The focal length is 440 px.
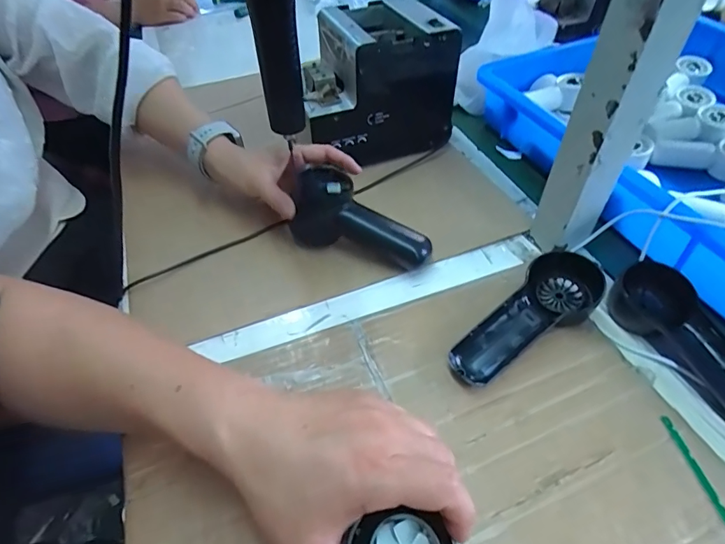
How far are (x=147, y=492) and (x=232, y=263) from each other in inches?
8.88

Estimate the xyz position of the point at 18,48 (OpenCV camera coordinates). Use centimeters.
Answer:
(-37.9, -24.6, 48.4)

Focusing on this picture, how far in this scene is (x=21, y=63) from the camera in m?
0.506

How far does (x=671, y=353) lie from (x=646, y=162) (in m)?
0.280

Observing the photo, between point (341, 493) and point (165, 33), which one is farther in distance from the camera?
point (165, 33)

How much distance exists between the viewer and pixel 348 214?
0.418m

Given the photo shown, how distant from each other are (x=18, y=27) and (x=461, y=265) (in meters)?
0.518

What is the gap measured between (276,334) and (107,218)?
0.342 m

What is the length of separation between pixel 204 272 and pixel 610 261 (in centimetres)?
41.6

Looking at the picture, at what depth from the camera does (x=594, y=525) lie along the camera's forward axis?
0.280m

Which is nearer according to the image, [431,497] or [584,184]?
[431,497]

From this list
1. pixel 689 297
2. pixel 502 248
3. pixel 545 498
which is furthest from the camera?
pixel 502 248

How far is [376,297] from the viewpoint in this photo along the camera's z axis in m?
0.412

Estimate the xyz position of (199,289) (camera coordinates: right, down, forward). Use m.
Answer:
(-0.166, 0.018, 0.447)

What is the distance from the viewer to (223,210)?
1.650 ft

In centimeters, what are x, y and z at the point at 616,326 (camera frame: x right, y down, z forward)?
(22.2, 4.8, 38.4)

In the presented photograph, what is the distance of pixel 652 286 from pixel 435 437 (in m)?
0.266

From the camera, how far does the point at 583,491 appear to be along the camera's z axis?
29.4 cm

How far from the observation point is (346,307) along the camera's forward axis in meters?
0.405

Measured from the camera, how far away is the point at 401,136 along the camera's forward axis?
545 millimetres

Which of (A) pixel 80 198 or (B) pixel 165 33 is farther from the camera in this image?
(B) pixel 165 33

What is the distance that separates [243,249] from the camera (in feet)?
1.520

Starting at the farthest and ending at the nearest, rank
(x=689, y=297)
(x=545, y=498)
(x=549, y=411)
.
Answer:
(x=689, y=297) > (x=549, y=411) > (x=545, y=498)
